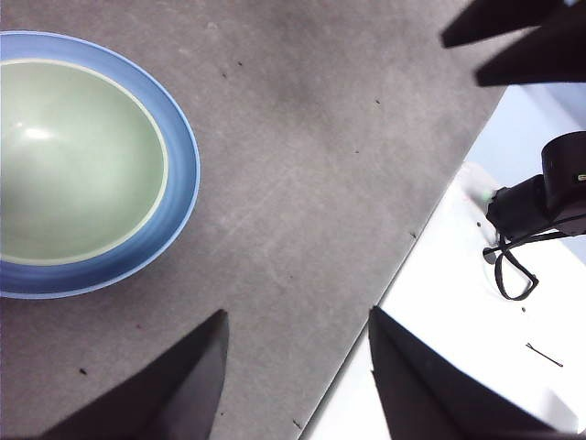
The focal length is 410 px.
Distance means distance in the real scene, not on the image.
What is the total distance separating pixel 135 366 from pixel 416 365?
25.5 centimetres

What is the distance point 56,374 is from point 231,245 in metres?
0.149

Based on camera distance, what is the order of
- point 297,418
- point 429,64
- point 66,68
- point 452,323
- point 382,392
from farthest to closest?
point 429,64 > point 452,323 > point 297,418 > point 66,68 > point 382,392

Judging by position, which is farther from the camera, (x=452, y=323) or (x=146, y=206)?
(x=452, y=323)

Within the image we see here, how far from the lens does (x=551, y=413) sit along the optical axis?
1.439 feet

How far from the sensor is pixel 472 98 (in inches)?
22.44

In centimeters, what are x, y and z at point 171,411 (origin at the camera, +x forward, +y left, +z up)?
(8.1, 2.5, -3.7)

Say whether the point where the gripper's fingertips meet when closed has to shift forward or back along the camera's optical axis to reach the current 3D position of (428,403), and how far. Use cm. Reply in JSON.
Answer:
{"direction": "back", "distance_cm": 4.5}

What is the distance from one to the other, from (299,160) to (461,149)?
234 millimetres

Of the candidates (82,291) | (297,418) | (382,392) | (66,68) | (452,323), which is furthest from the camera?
(452,323)

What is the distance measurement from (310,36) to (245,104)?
0.448 ft

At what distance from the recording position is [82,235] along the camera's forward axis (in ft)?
0.951

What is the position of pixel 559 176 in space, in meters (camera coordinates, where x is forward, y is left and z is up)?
(0.402, -0.250, 0.042)

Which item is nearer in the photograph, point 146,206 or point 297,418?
point 146,206

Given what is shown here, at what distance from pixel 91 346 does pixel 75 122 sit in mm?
161

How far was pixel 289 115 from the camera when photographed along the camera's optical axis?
421 millimetres

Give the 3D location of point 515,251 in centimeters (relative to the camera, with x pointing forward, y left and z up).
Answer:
(49.8, -25.6, -3.7)

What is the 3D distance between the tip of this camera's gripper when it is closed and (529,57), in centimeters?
15.2

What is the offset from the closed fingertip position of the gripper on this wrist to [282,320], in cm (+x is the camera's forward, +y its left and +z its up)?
(22.3, 1.5, -5.4)

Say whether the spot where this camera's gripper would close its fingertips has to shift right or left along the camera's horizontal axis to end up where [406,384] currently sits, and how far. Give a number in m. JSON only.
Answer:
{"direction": "right", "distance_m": 0.022}

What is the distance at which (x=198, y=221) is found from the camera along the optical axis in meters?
0.343

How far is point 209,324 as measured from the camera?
0.111m

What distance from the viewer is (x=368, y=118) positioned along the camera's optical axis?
46.9 cm

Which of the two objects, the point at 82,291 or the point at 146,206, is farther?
the point at 146,206

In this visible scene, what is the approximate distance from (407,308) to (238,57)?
0.979 ft

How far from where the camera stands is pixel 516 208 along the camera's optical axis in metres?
0.453

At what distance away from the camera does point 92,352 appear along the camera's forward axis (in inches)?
11.03
